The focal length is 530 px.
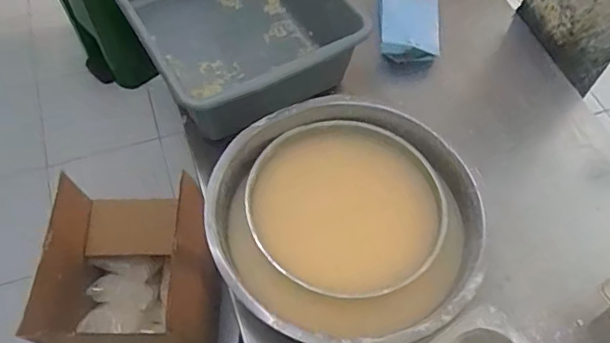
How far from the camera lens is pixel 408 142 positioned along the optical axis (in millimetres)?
799

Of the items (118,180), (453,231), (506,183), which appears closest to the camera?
(453,231)

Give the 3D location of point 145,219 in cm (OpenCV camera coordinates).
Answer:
(-38.4, 11.5, 127.2)

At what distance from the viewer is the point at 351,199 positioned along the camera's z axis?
0.798 meters

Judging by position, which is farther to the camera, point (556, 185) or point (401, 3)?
point (401, 3)

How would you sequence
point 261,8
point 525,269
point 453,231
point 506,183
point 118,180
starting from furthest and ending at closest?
point 118,180, point 261,8, point 506,183, point 525,269, point 453,231

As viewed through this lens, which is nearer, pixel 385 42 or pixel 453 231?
pixel 453 231

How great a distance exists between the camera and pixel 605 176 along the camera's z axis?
0.928 meters

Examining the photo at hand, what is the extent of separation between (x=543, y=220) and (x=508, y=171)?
0.102m

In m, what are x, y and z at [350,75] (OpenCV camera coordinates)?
(0.088, -0.186, 1.045)

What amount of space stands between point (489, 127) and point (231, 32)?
53.1 cm

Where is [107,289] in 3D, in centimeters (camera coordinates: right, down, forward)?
(-47.9, 28.7, 127.5)

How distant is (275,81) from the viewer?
821 mm

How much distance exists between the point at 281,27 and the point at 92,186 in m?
1.199

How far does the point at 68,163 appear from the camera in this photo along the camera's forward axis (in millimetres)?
1871

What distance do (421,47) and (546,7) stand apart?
23.9 centimetres

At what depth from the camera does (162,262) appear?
4.320 ft

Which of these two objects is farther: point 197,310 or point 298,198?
point 197,310

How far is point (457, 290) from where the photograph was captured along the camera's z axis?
0.667 metres

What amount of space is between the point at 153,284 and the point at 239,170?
27.20 inches

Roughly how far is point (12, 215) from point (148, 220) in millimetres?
948

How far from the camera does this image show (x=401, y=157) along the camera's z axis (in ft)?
2.613

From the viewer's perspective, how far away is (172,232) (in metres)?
1.281
